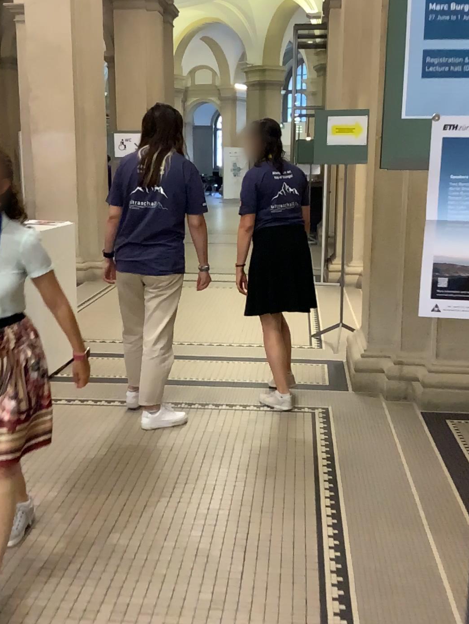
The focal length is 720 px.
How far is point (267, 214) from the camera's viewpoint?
4.06m

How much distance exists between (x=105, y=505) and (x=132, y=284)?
115 centimetres

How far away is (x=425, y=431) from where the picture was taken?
381 centimetres

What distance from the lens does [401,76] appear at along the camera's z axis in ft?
4.69

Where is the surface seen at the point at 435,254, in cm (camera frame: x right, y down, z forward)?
(42, -12, 149)

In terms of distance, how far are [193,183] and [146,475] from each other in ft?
4.87

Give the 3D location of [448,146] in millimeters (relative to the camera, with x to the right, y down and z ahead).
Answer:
(440, -340, 1459)

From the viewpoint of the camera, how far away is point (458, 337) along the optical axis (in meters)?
4.24

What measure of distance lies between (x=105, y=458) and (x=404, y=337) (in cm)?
202

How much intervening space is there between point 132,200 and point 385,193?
1.66 metres

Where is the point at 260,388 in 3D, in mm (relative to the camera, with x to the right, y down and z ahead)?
(163, 478, 4517)

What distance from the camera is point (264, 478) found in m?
3.28

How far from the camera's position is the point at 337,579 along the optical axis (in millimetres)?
2522

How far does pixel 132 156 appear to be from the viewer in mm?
3664

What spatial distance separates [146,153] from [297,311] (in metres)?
1.24

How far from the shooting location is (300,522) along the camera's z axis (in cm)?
289

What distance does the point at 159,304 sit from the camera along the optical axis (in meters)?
3.82

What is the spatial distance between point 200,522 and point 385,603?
81cm
